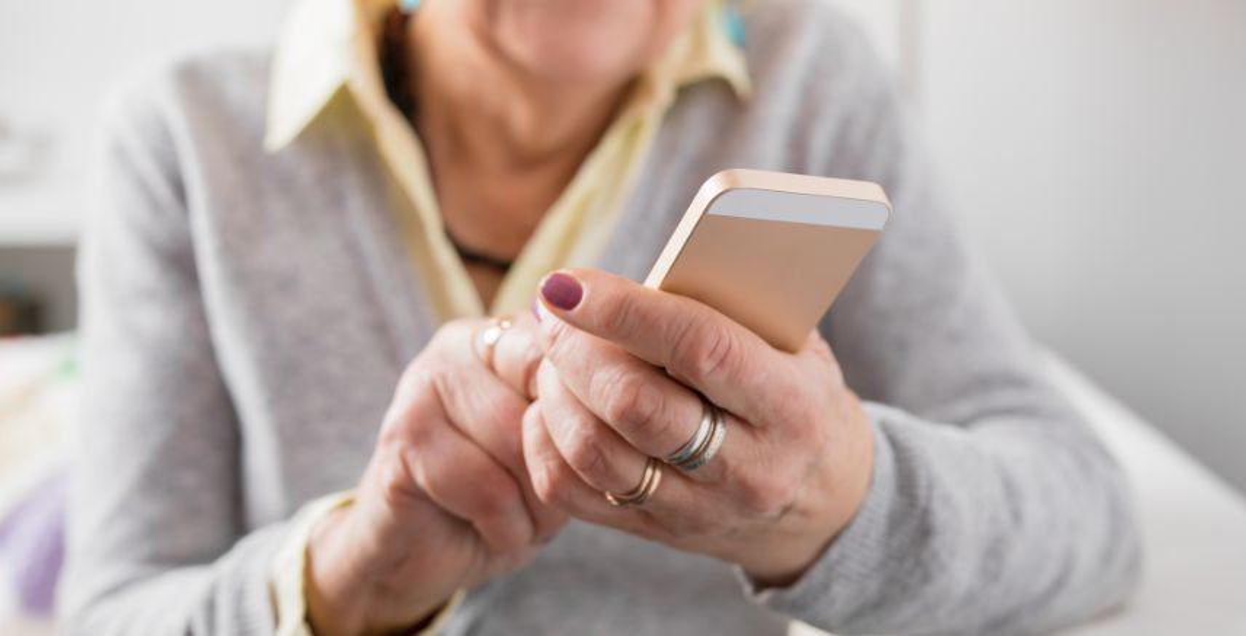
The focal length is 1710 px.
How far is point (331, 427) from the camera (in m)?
0.731
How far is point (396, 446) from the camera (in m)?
0.578
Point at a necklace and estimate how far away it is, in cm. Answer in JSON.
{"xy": [406, 111], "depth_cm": 77.3}
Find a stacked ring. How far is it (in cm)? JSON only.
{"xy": [702, 441], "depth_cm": 48.9}
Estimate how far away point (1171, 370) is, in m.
1.020
